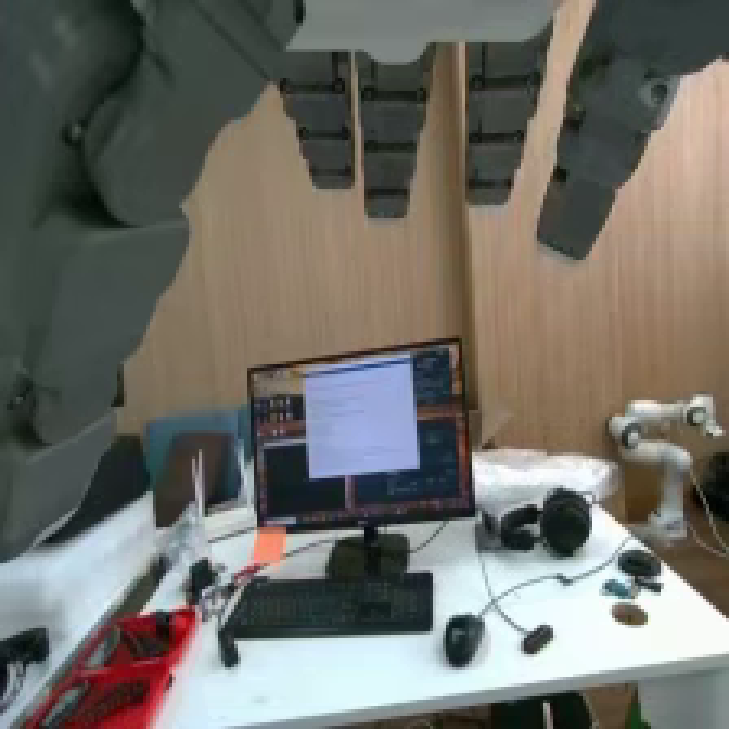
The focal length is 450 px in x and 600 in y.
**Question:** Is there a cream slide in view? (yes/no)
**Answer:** No

